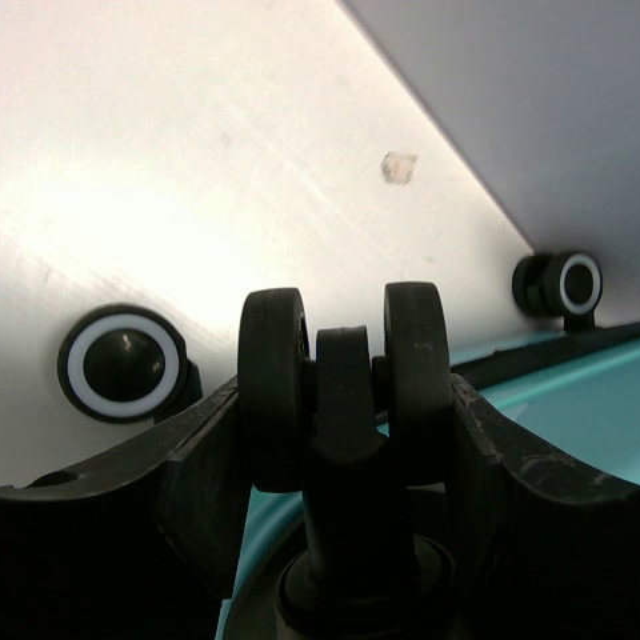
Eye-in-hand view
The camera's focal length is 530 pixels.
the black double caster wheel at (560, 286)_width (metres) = 0.049
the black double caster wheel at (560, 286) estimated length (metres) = 0.069
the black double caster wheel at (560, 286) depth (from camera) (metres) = 0.398
